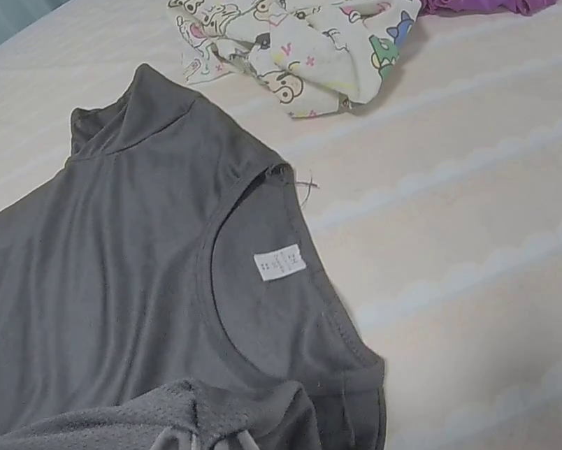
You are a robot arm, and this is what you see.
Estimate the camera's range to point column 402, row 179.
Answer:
267 mm
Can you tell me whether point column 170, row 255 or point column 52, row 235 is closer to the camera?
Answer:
point column 170, row 255
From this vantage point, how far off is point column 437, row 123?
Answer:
289 mm
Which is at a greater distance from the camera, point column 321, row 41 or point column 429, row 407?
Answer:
point column 321, row 41
